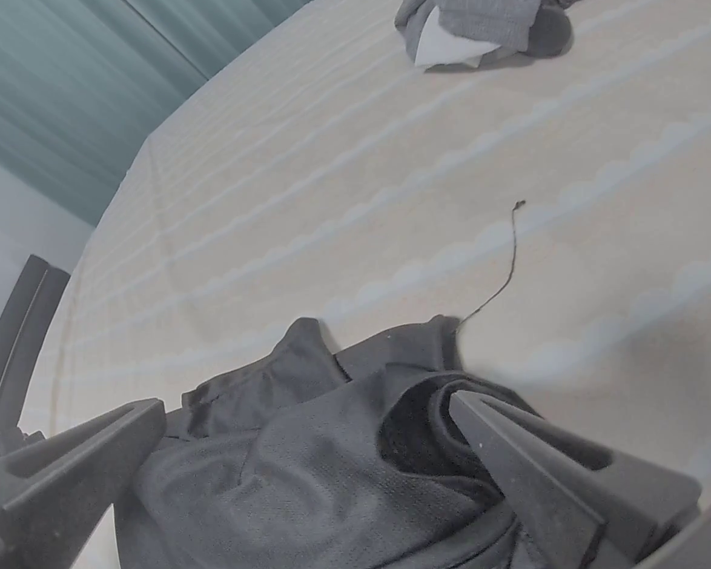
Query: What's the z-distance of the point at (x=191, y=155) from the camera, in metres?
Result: It's 0.58 metres away.
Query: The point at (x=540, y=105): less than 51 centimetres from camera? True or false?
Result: True.
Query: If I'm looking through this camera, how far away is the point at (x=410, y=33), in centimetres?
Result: Somewhere near 31 centimetres.
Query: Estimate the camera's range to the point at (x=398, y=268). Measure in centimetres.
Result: The depth is 21 centimetres.
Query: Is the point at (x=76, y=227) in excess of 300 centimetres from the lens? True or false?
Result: False.
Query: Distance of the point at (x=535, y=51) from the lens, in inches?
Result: That's 8 inches.
